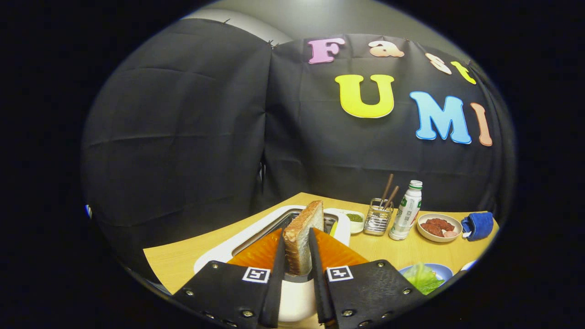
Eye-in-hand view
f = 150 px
**Question:** Compare the depth of the wooden table at (397, 249) and the white toaster at (219, 253). Which is farther?
**Answer:** Of the wooden table at (397, 249) and the white toaster at (219, 253), the one farther from the camera is the wooden table.

**Question:** What distance is the spot at pixel (179, 119) from the camera at?
**Answer:** The camera sees the spot at pixel (179, 119) at a depth of 0.482m.

**Question:** What's the length of the vector from the white bottle at (406, 212) to the spot at pixel (262, 143)?
**Answer:** Measured point to point, the white bottle at (406, 212) and the spot at pixel (262, 143) are 0.865m apart.

